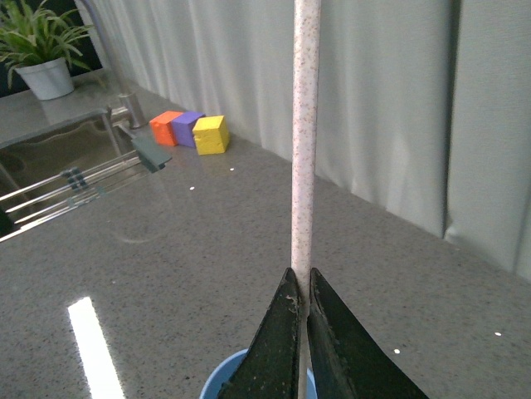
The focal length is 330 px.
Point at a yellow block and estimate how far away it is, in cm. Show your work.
Pixel: (211, 133)
Edge pixels: (208, 116), (214, 153)
Apparent size = sqrt((214 - 208)**2 + (153 - 116)**2) = 37 px
Actual size ~ 8.6 cm
Depth = focal length * actual size / apparent size = 330 * 8.6 / 37 = 76.7 cm
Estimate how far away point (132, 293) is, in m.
0.443
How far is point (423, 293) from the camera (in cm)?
37.2
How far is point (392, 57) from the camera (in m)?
0.380
